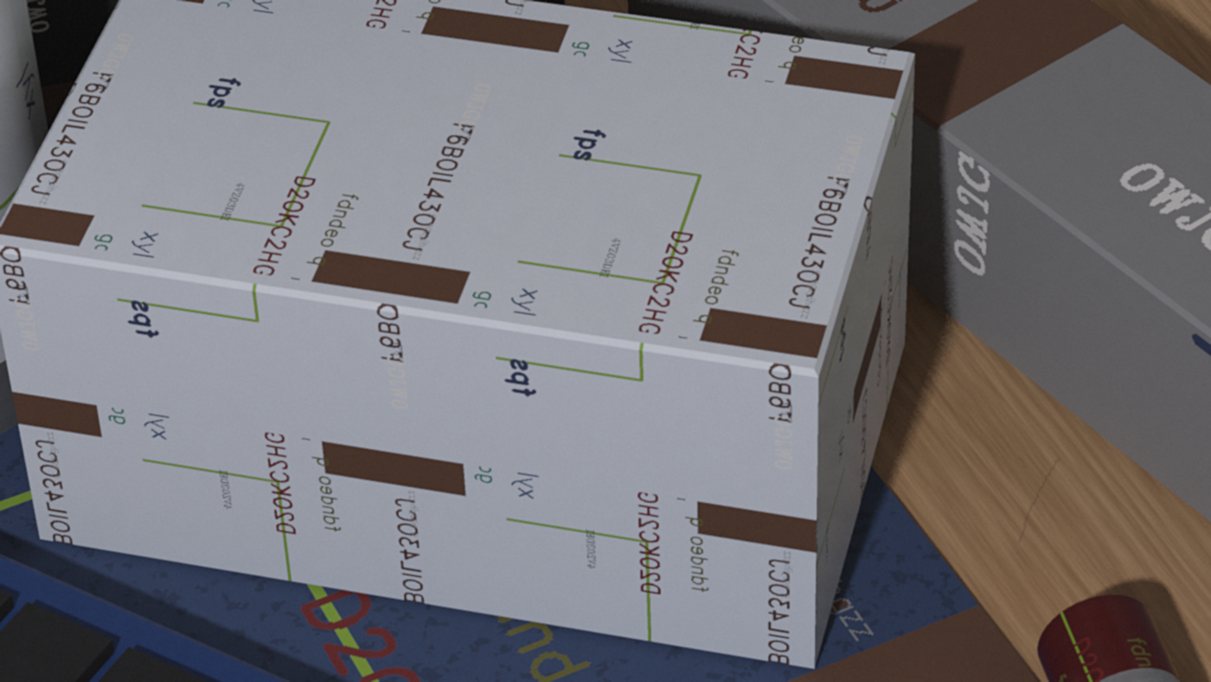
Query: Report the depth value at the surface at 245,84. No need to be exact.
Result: Approx. 60 cm
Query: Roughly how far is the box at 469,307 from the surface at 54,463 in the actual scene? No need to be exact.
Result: Approx. 8 cm
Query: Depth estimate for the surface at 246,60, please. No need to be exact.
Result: Approx. 61 cm
